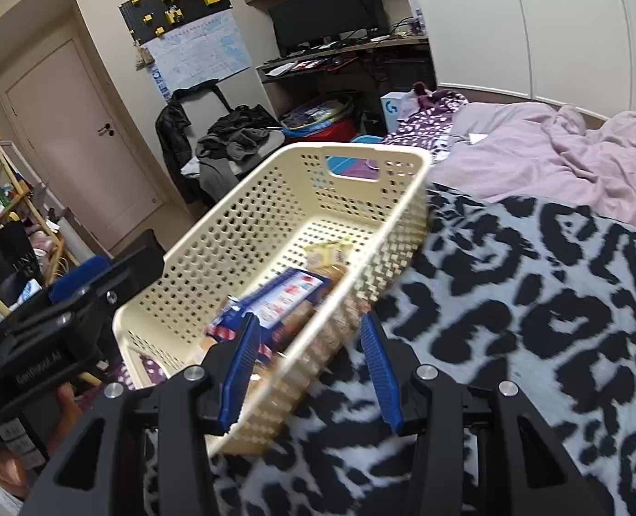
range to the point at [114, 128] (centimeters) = 189.7
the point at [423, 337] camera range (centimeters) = 16.8
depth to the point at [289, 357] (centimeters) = 13.9
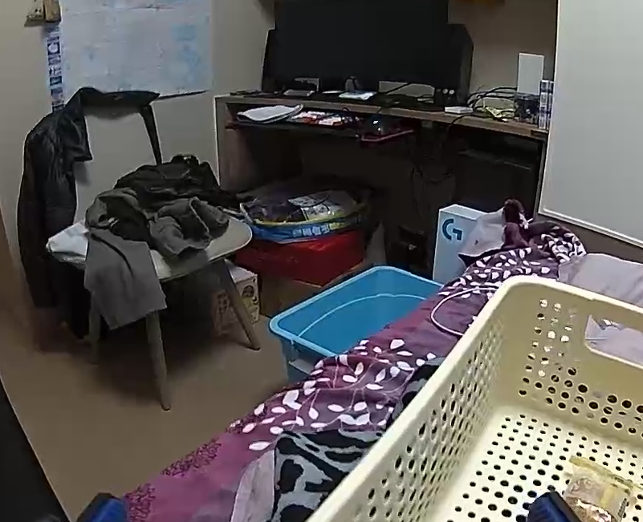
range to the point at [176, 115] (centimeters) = 204.1
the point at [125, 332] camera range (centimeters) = 177.5
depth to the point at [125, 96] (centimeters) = 154.3
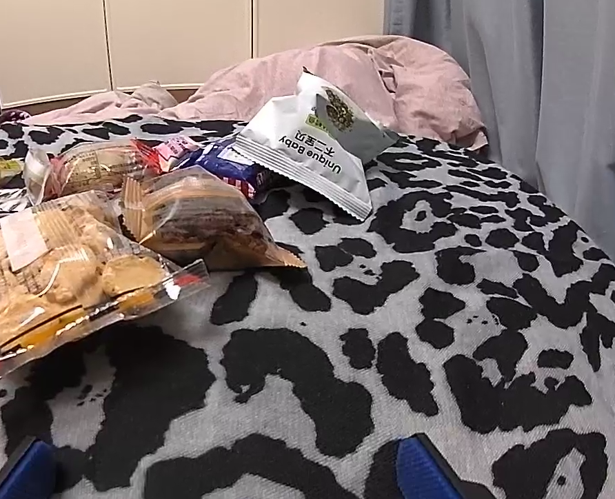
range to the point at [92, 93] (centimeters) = 121.0
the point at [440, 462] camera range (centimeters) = 9.4
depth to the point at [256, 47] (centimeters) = 119.4
